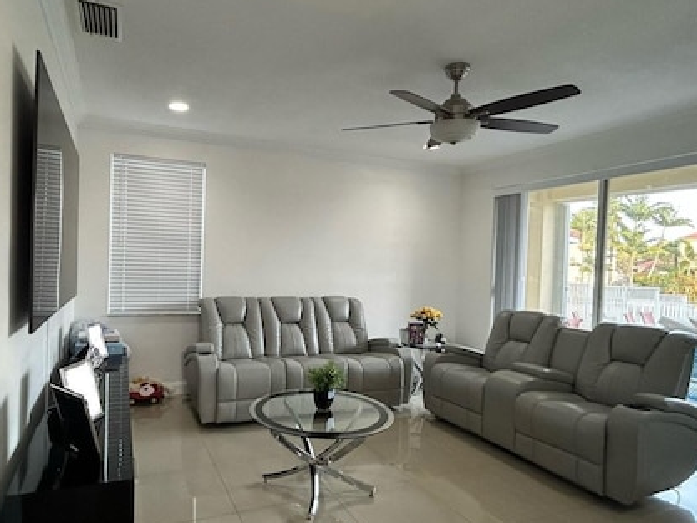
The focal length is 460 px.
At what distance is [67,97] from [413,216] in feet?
13.0

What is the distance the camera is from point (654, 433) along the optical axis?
9.15 ft

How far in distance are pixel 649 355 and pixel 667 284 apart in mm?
1307

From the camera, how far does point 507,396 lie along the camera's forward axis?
3.46 m

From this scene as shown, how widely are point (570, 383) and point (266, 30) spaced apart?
10.6 ft

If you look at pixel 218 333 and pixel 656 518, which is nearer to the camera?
pixel 656 518

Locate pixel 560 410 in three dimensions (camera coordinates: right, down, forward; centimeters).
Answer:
(133, 96, 312)

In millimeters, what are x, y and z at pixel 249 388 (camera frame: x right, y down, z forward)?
(-838, 1061, 3711)

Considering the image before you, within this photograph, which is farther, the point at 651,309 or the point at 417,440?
the point at 651,309

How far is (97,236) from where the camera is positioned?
4.07 m

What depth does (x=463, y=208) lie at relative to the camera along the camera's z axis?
620 centimetres

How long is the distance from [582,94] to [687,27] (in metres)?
0.94

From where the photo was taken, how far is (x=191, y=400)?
404 cm

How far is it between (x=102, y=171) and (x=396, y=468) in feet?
11.8

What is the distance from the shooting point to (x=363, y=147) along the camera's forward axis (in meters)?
5.10

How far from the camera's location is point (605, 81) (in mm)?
3381

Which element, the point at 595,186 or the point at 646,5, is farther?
the point at 595,186

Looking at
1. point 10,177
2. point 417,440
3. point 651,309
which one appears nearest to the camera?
point 10,177

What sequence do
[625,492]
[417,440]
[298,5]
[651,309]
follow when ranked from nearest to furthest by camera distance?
[298,5] < [625,492] < [417,440] < [651,309]

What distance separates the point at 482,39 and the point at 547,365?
8.29 ft

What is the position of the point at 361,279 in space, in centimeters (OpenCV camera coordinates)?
(12, 23, 552)

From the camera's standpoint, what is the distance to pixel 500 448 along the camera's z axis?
11.9 ft

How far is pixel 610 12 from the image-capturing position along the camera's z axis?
2493 millimetres
